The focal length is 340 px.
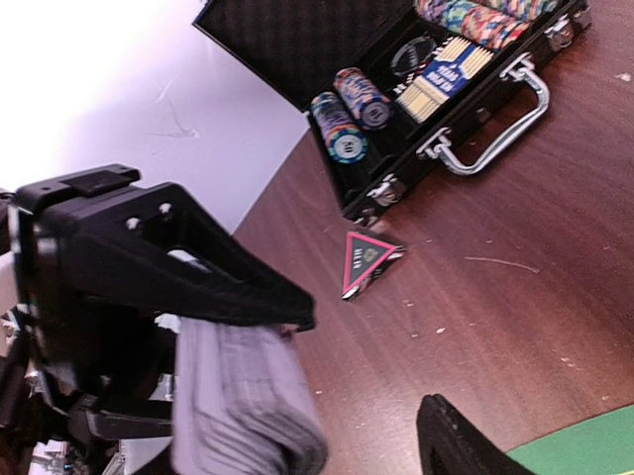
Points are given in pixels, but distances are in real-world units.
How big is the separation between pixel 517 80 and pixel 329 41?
0.262 metres

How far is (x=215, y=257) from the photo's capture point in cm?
12.2

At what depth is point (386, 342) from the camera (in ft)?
0.807

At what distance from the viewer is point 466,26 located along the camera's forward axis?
255mm

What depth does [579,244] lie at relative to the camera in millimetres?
162

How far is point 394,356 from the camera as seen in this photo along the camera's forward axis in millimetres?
235

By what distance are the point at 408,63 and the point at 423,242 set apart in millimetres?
216

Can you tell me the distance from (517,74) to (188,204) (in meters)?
0.245

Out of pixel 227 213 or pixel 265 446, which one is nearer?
pixel 265 446

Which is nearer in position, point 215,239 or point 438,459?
point 438,459

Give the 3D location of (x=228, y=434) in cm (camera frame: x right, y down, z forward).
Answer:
(-2.0, 4.4, 6.3)

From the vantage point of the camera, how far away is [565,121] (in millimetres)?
192

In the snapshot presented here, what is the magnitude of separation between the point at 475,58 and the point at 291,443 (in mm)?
300

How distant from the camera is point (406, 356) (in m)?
0.228

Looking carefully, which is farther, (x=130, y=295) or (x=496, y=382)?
(x=496, y=382)

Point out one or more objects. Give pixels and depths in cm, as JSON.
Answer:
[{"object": "open black case", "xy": [446, 79], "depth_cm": 26.3}, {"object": "small black-and-pink triangle", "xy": [369, 259], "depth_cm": 28.1}]

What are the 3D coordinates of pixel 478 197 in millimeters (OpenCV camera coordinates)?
(118, -28, 232)

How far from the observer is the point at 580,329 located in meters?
0.145
